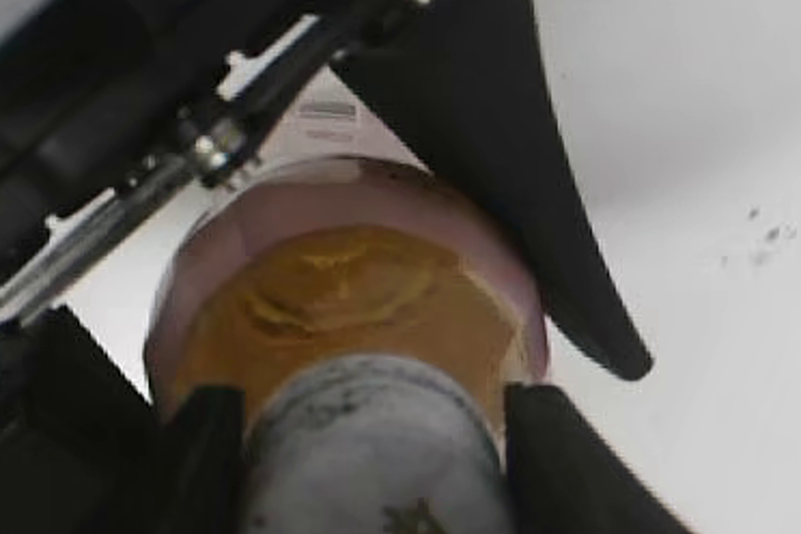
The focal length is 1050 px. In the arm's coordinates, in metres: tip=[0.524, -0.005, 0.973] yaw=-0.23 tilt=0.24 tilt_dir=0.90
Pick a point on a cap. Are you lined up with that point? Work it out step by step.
Cap: pixel (377, 524)
Going straight down, the gripper lands at: (378, 472)
Error right in the image ~ -0.003 m
Error up in the image ~ 0.004 m
Image right, in the arm's axes = (cos(yaw), sin(yaw)) = (cos(-0.23), sin(-0.23)) = (0.974, -0.228)
Image up, in the arm's axes = (-sin(yaw), cos(yaw)) = (0.228, 0.974)
Move = error right * image right + error up * image up = -0.003 * (0.974, -0.228) + 0.004 * (0.228, 0.974) = (-0.002, 0.005) m
Goal = tip + move = (0.524, -0.005) + (-0.002, 0.005) = (0.522, 0.000) m
Length of the move = sqrt((-0.002)**2 + 0.005**2) = 0.005 m
Lined up (within 0.02 m)? 0.005 < 0.02, so yes
